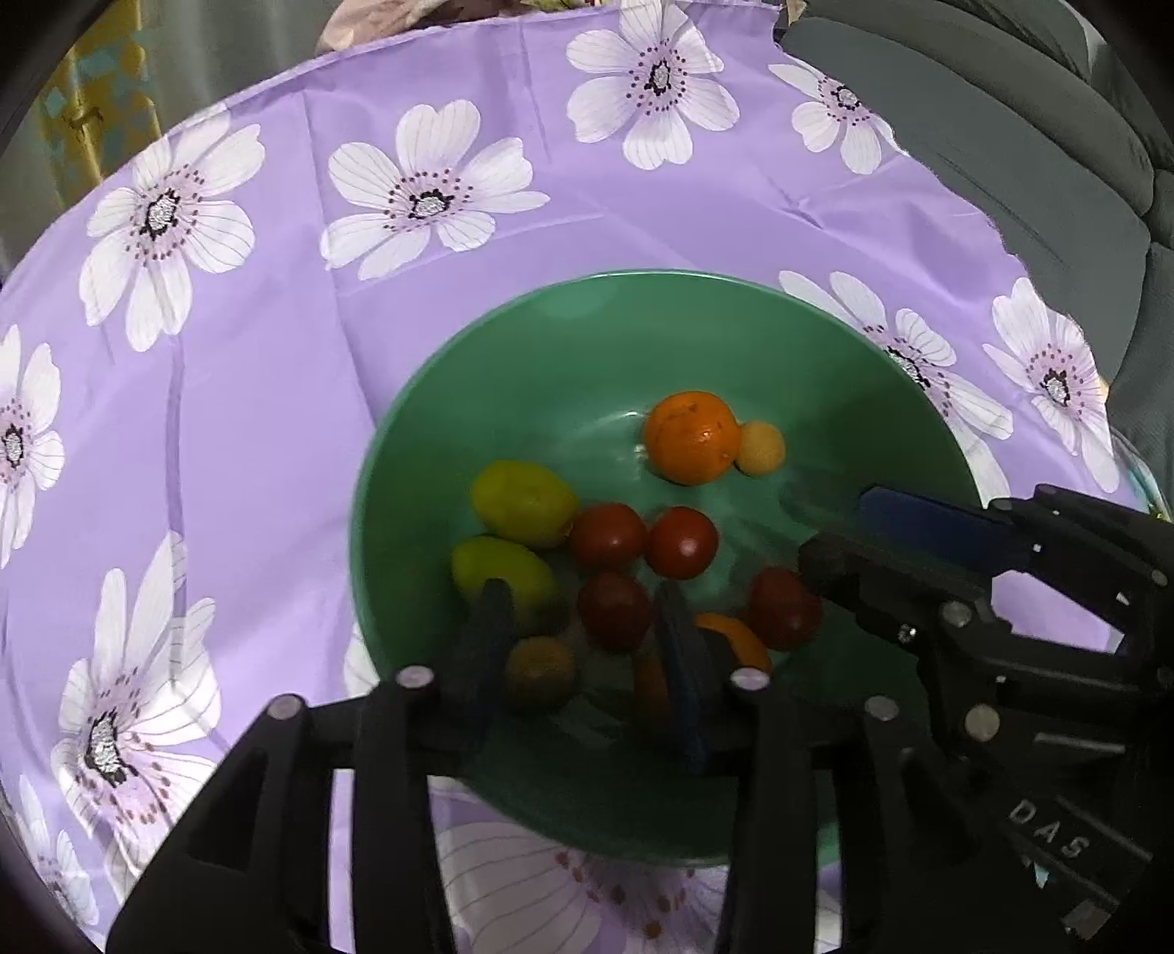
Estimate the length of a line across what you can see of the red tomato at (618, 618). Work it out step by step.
True size ~ 3.0 cm
Endpoints: (597, 575), (634, 649)
Apparent size = sqrt((634 - 597)**2 + (649 - 575)**2) = 83 px
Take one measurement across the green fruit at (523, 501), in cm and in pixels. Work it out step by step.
True size ~ 4.3 cm
Endpoints: (473, 481), (571, 522)
Apparent size = sqrt((571 - 473)**2 + (522 - 481)**2) = 106 px
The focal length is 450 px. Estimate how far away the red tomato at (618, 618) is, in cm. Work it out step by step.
Depth = focal length * true size / apparent size = 450 * 3.0 / 83 = 16.3 cm
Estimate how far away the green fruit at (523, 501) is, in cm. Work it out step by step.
Depth = focal length * true size / apparent size = 450 * 4.3 / 106 = 18.3 cm
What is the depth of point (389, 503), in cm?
13.1
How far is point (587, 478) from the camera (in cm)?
20.3
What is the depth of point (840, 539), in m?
0.101
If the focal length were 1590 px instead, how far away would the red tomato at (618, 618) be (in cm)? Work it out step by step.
Depth = focal length * true size / apparent size = 1590 * 3.0 / 83 = 57.5 cm
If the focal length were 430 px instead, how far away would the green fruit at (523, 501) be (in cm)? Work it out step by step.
Depth = focal length * true size / apparent size = 430 * 4.3 / 106 = 17.4 cm
